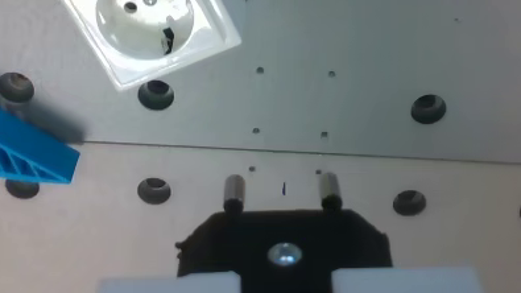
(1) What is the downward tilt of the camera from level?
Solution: roughly 56 degrees
